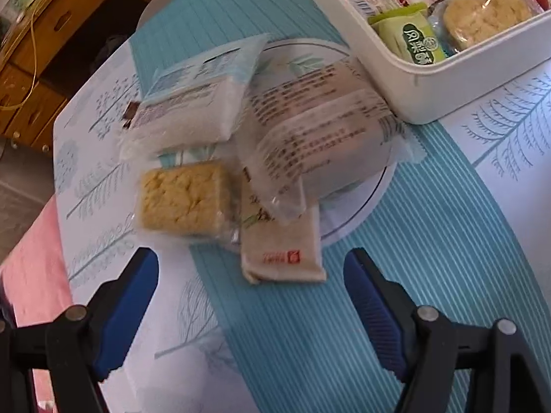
Pretend the robot grabs the white bin at pixel <492, 68> and brings it to the yellow rice-cracker pack at pixel <188, 201>. Does the gripper carry it left or right in the frame?

Left.

Looking at this image, is the beige pack at pixel <282, 243> placed to the right or the left of the yellow rice-cracker pack at pixel <188, 201>?

Right.

Looking at this image, is the yellow rice-cracker pack at pixel <188, 201> narrow enough for a gripper whose fingers open to 3 centimeters?

No.

The white bin at pixel <492, 68> stays put; to reach it, must the yellow rice-cracker pack at pixel <188, 201> move farther from the camera or closer to it?

Closer.

which way does the yellow rice-cracker pack at pixel <188, 201> move in the image to get to the white bin at pixel <492, 68>, up or down?

Up.

Image-space vertical direction needed to move the white bin at pixel <492, 68> onto the beige pack at pixel <282, 243>: up or down?

Down.

